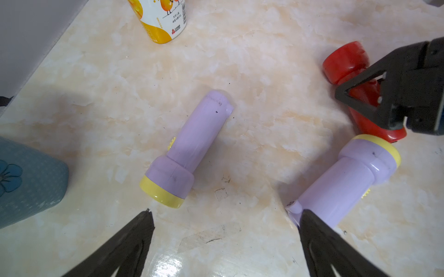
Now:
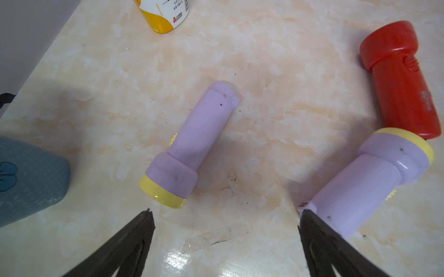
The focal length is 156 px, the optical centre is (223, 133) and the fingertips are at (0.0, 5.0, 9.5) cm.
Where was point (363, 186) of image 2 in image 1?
[342, 186]
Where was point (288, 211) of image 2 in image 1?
[278, 210]
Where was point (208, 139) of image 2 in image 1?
[204, 144]
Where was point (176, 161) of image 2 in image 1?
[175, 163]
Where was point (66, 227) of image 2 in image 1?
[63, 229]
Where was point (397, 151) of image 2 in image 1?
[370, 155]
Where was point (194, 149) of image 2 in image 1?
[191, 153]
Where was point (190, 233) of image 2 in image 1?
[186, 232]
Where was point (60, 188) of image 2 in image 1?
[59, 190]
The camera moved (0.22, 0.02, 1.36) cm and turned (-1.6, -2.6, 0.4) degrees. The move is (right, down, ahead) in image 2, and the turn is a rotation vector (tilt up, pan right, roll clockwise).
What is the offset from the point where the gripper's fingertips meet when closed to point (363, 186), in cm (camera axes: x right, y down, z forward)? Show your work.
Match in image 1: (342, 186)
Lens distortion: small
Corrected for the turn = (342, 186) rotated by (1.6, 2.6, -0.4) degrees = (353, 182)
Shift in x = 353 − 363 = -10 px
Pixels from centre = 353 − 223 = 130 px
Depth = (focal length × move right − pixels from centre × move ahead) / shift = (156 × 0.22 − 130 × 1.36) / (-10) = (34.32 − 176.8) / (-10) = -142.48 / (-10) = 14.2 cm
Right of the camera ≈ 12.8 cm
Down from the camera ≈ 4.6 cm
From the fingertips = (right, down, depth) − fingertips = (12.8, 4.6, 14.2) − (0.0, 5.0, 9.5) = (12.8, -0.4, 4.7) cm
Between the fingers? no
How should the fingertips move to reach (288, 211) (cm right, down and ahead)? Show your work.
Match in image 1: (278, 210)
Lens distortion: small
Corrected for the turn = (278, 210) rotated by (1.6, 2.6, -0.4) degrees = (286, 206)
Shift in y = 206 − 211 = -5 px, too small to triangulate
Depth by eye ≈ 16.1 cm
Right of the camera ≈ 6.8 cm
Down from the camera ≈ 7.6 cm
From the fingertips = (right, down, depth) − fingertips = (6.8, 7.6, 16.1) − (0.0, 5.0, 9.5) = (6.8, 2.6, 6.6) cm
Between the fingers? no
